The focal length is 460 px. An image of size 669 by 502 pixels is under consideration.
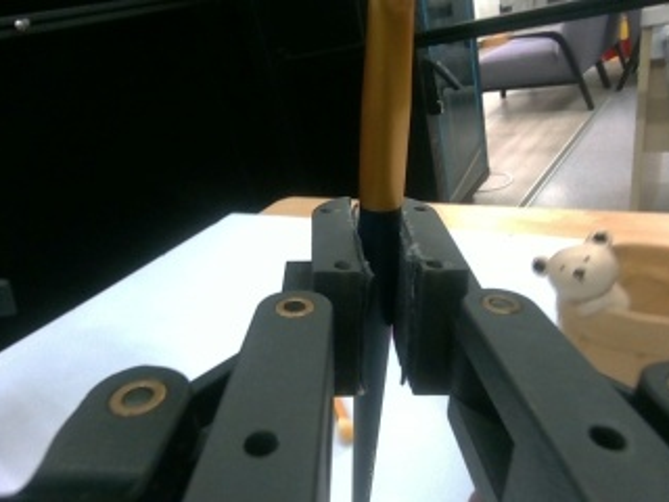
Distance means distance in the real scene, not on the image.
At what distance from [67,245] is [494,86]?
2.893 metres

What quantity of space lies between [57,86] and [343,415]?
1141mm

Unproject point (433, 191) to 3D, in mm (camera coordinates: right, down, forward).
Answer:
(355, -213, 1622)

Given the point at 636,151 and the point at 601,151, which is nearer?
the point at 636,151

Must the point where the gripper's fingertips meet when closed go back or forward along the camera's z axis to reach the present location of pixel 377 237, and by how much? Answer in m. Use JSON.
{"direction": "back", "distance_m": 0.019}

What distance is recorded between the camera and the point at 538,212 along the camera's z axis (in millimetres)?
491

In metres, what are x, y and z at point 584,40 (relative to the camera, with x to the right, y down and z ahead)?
(1.654, -1.392, 2.970)

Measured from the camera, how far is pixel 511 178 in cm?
224.9

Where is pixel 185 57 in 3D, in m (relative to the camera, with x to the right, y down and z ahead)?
(-0.431, -0.559, 1.310)

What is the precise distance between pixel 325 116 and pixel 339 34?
257mm

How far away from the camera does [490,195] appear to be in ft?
6.985

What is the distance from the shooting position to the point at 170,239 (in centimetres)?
135.4

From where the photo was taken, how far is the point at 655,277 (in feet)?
0.761

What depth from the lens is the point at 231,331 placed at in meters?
0.393

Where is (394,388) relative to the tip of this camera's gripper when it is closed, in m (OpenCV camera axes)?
(0.029, 0.082, 0.180)

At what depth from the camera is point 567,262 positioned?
0.199 metres

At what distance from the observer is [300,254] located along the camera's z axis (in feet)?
1.608

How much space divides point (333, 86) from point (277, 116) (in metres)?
0.217

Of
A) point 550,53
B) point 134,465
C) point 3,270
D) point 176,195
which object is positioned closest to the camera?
point 134,465

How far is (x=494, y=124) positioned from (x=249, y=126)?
86.81 inches

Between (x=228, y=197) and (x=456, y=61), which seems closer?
(x=228, y=197)

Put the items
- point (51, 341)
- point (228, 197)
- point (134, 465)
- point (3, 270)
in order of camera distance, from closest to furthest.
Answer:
point (134, 465) → point (51, 341) → point (3, 270) → point (228, 197)

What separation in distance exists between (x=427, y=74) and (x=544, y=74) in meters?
1.948

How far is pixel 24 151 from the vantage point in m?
1.037

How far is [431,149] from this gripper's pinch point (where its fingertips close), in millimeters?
1525

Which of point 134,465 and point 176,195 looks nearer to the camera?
point 134,465

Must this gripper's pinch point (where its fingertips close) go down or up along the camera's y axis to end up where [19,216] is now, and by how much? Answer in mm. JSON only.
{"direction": "up", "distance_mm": 86}
